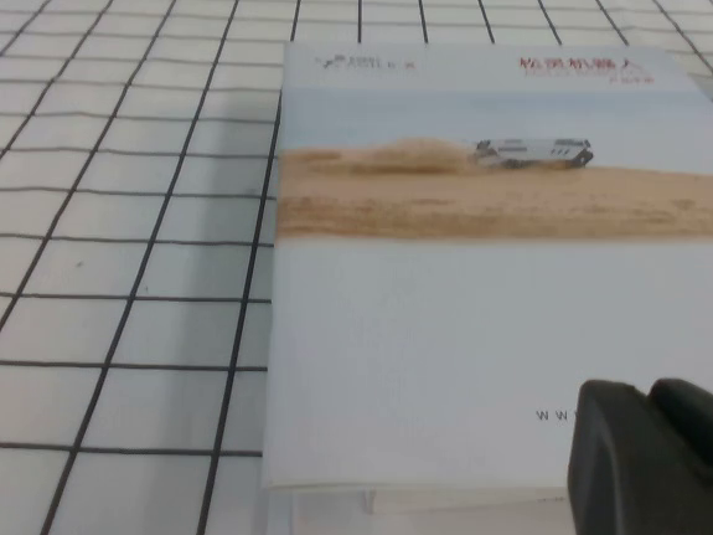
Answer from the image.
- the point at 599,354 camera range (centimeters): 24
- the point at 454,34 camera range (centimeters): 56
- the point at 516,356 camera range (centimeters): 24
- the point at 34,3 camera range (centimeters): 60
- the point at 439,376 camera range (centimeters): 23
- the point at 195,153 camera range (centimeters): 43
